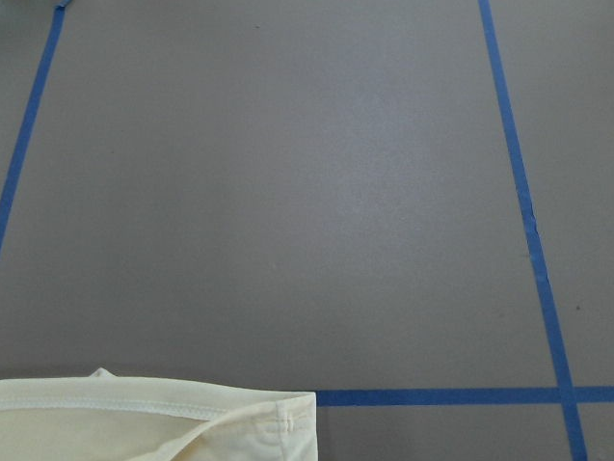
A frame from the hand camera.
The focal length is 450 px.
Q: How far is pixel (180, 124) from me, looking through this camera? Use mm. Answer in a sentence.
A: It's about 366 millimetres away.
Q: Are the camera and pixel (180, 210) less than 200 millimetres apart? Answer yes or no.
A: No
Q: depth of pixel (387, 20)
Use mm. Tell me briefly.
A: About 415 millimetres from the camera.
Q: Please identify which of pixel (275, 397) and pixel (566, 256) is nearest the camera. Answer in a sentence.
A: Pixel (275, 397) is closer.
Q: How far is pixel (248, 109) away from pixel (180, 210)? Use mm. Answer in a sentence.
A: The distance is about 105 millimetres.
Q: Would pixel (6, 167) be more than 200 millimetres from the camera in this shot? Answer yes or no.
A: Yes
